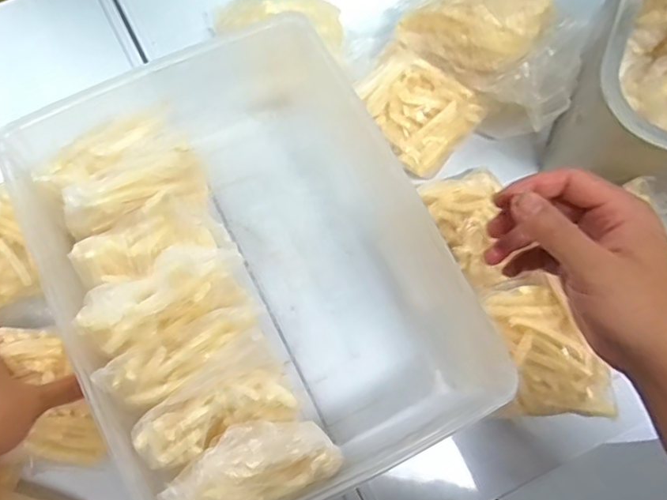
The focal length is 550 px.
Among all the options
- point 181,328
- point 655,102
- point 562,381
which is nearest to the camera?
point 181,328

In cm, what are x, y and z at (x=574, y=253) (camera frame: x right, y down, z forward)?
(13.1, 0.3, 33.0)

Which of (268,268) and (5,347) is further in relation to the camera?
(268,268)

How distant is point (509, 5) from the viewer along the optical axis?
55.4 centimetres

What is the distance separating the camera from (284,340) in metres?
0.510

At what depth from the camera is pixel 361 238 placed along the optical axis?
54.4cm

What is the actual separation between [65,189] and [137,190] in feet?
0.187

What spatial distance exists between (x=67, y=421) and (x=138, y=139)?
9.43 inches

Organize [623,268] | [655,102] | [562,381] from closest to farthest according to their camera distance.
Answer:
[623,268], [562,381], [655,102]

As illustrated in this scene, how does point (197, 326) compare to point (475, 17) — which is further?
point (475, 17)

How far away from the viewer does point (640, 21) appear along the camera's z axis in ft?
1.755

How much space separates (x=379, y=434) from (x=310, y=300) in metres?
0.137

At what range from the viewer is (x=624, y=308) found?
325 millimetres

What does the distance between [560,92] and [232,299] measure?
1.158 feet

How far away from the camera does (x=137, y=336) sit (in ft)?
1.272

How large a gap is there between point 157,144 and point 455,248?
281 mm

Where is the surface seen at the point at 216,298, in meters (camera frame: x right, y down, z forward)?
(-0.093, 0.038, 0.422)

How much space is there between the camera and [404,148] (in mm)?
560

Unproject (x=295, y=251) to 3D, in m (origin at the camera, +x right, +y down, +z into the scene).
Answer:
(-0.039, 0.002, 0.537)

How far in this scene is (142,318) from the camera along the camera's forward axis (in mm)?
381

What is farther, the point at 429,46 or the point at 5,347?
the point at 429,46

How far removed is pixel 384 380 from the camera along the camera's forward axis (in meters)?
0.514

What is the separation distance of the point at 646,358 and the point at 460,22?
349 mm
